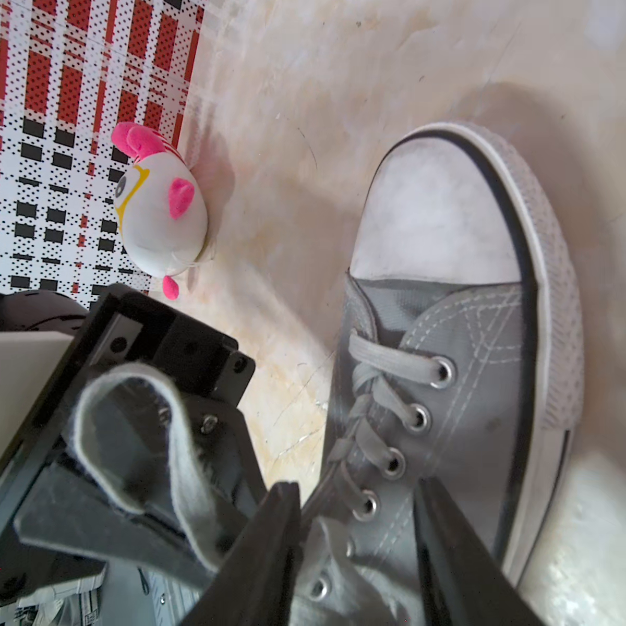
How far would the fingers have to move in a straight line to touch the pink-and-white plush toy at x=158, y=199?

Roughly 34.5 centimeters.

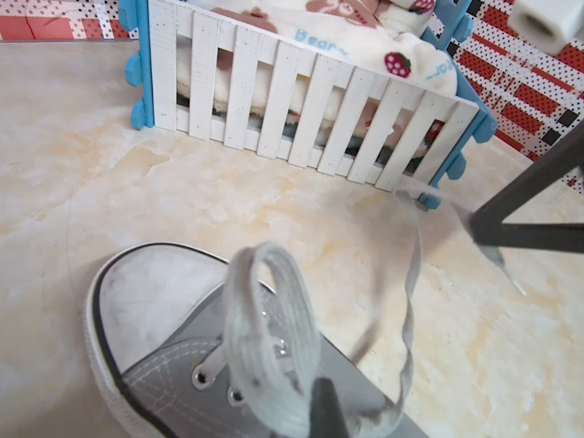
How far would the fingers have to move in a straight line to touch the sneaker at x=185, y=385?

Roughly 6.0 centimeters.

